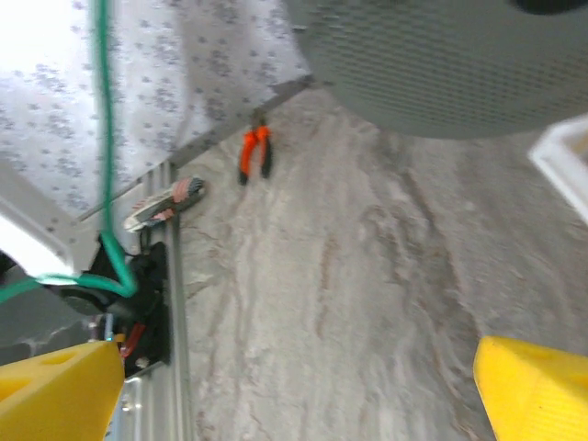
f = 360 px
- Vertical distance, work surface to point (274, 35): 8.2 centimetres
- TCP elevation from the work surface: 25.6 centimetres
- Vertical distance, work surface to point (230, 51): 10.0 centimetres
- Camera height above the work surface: 34.3 centimetres
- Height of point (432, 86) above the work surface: 23.4 centimetres
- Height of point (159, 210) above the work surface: 2.6 centimetres
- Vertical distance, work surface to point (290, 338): 0.0 centimetres
